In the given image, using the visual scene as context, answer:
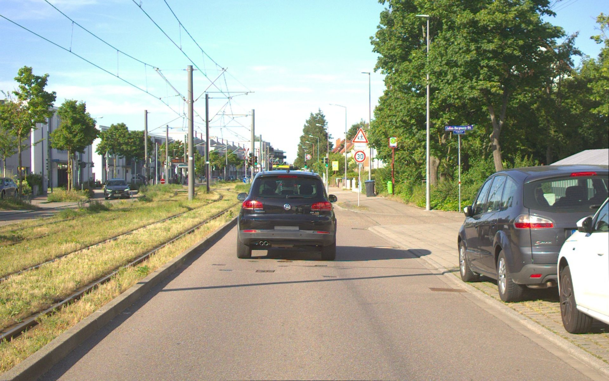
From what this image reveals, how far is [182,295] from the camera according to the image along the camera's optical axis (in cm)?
1404

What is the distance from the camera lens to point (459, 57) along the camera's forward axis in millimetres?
46766

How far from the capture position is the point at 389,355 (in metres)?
9.61

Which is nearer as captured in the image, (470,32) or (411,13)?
(470,32)

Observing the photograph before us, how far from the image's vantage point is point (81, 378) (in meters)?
8.26

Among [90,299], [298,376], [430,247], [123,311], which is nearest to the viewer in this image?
[298,376]

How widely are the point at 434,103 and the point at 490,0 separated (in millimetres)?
6565

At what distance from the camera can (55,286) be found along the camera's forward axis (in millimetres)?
14323

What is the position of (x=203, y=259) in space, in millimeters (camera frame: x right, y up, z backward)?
(-1818, -1325, -19899)

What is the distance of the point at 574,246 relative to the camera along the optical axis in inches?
423

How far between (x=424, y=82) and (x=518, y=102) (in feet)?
14.7

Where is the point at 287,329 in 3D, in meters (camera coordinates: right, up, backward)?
(-0.15, -1.43, -10.96)

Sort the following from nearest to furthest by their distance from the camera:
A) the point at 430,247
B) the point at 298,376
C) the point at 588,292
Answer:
the point at 298,376 → the point at 588,292 → the point at 430,247

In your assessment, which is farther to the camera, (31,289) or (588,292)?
(31,289)

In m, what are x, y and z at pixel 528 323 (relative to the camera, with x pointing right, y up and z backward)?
(2.41, -1.45, -11.61)

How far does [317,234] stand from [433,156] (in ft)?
137

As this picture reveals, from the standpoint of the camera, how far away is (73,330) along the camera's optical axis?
10813mm

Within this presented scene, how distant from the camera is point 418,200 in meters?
53.4

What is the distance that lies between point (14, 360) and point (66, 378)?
0.58 metres

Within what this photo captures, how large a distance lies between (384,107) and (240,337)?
50040mm

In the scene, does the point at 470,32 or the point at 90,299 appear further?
the point at 470,32

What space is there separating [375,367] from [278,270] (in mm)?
9337

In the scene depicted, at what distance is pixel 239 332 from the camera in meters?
10.7
